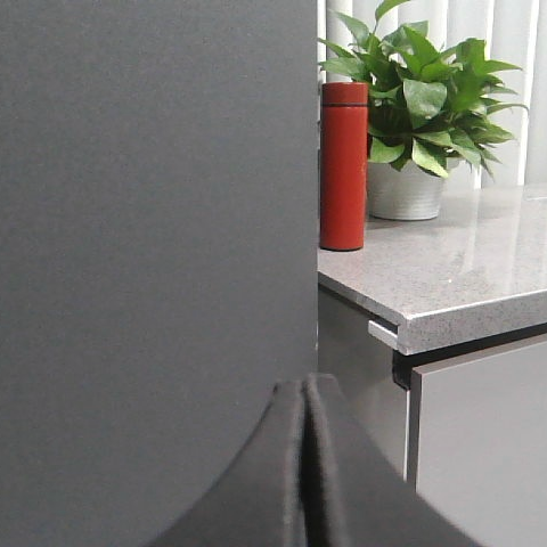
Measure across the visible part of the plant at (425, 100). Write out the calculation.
True span ~ 36.4 cm
Opposite edges: (330, 48), (503, 142)
Apparent span = sqrt((503 - 330)**2 + (142 - 48)**2) = 197 px
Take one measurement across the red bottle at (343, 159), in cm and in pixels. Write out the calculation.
True span ~ 23.1 cm
Opposite edges: (342, 250), (344, 82)
Apparent span = sqrt((344 - 342)**2 + (250 - 82)**2) = 168 px
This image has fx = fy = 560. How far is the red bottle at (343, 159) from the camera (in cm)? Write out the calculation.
Distance = focal length * true span / apparent span = 560 * 23.1 / 168 = 77.0 cm
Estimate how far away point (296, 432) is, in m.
0.09
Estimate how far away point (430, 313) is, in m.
0.57
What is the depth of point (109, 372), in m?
0.39
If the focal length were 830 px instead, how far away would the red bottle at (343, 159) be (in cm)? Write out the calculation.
Distance = focal length * true span / apparent span = 830 * 23.1 / 168 = 114.1 cm
